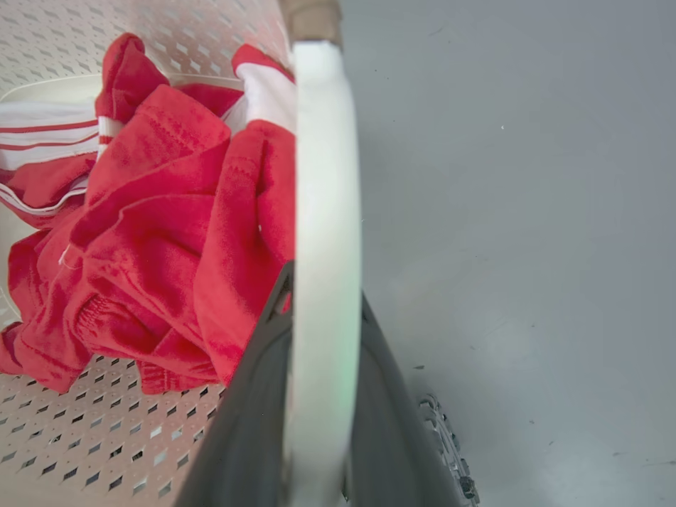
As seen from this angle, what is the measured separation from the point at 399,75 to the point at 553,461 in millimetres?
515

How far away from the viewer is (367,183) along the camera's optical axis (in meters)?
0.432

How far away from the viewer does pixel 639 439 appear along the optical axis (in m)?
0.436

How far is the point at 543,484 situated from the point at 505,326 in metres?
0.223

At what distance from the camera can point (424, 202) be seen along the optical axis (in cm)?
42.9

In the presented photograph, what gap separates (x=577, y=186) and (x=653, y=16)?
0.614ft

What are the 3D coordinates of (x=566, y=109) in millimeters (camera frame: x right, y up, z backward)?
(250, 158, -392)

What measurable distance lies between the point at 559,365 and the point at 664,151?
265mm

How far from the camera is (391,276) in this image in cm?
44.7

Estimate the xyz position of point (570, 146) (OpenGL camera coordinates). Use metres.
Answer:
(0.257, 0.118, -0.398)

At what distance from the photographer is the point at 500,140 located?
406 millimetres

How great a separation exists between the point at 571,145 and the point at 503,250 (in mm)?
135

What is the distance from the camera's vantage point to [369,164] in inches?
16.86

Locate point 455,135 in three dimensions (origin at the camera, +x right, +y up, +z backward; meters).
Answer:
(0.135, 0.136, -0.411)

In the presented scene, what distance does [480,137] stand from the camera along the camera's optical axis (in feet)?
1.340

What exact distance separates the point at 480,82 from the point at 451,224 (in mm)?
161

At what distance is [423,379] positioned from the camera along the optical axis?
0.464 metres

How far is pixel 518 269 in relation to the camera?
428 mm
